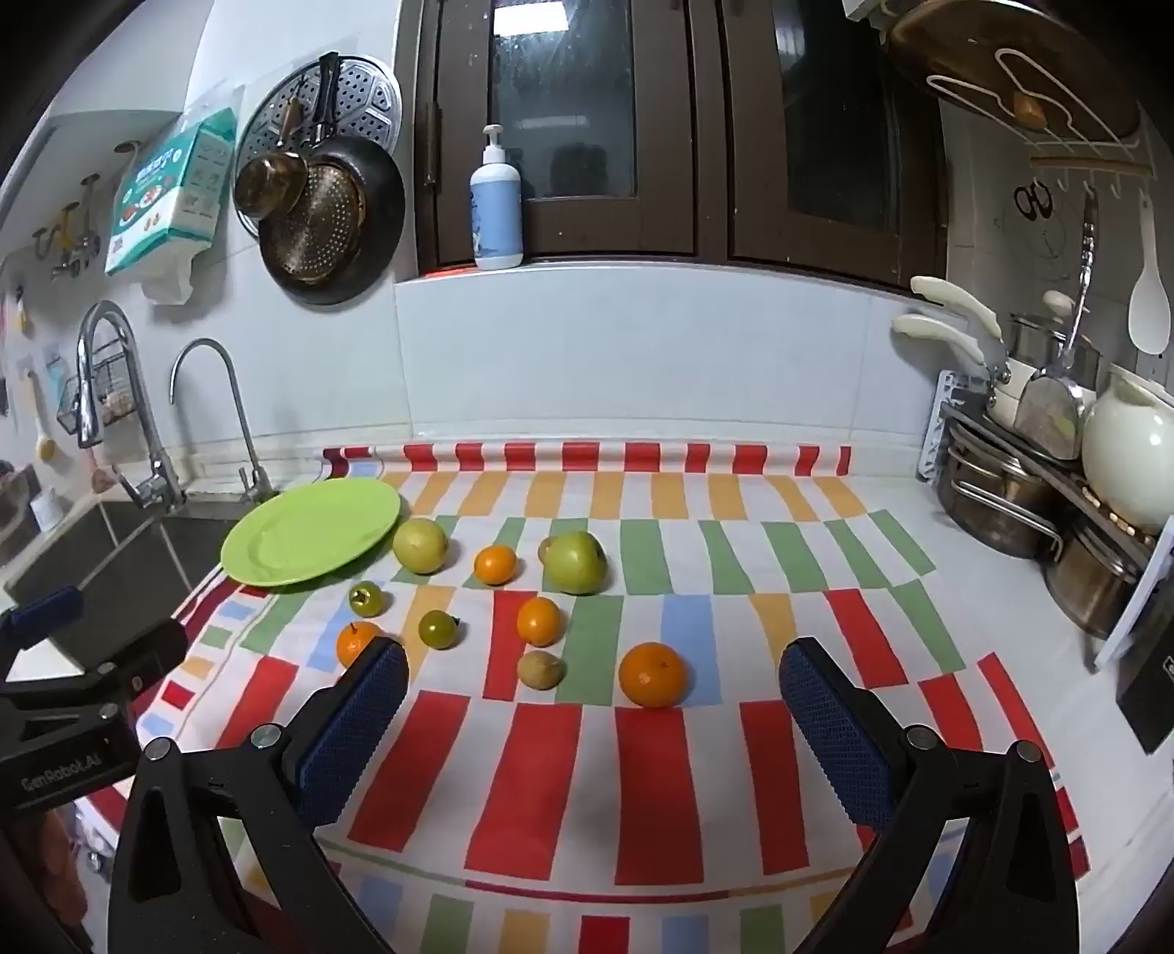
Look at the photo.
(1) Width across the green apple at (572, 558), please. Measure in millimetres. Number only.
Solution: 47
(2) Which is the more distant of the green plate and the green apple at (572, 558)?
Solution: green plate
